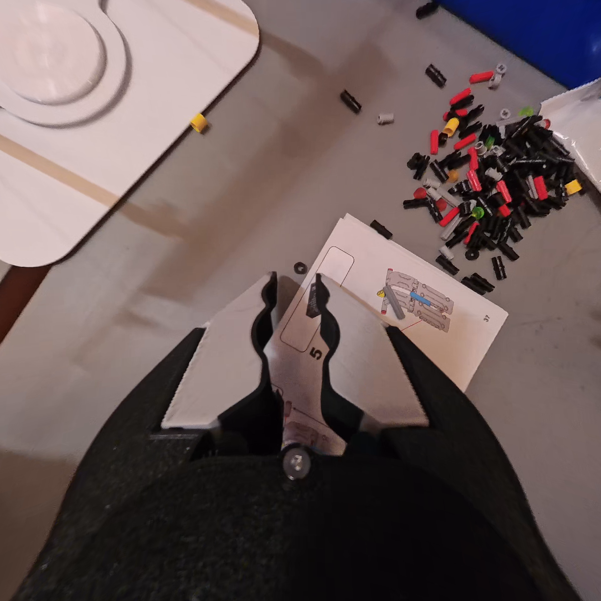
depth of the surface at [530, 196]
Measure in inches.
6.8
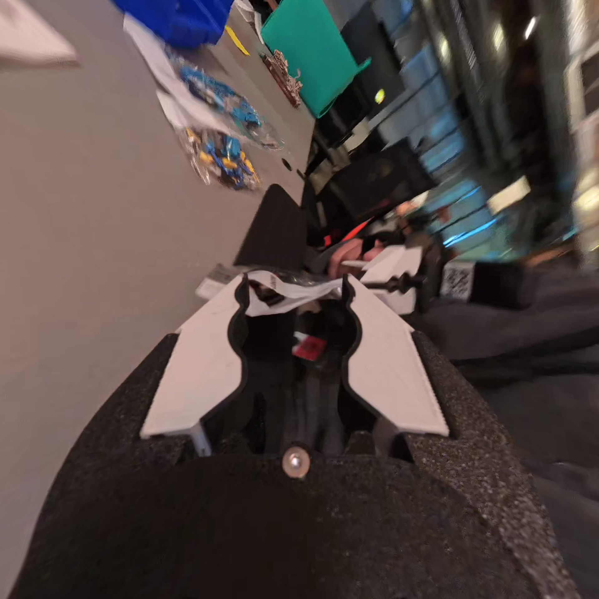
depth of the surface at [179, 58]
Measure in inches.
14.4
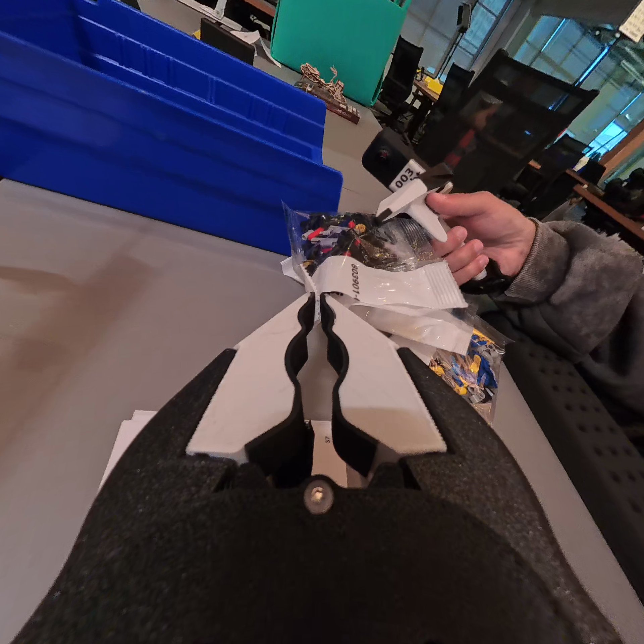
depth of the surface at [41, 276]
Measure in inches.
7.1
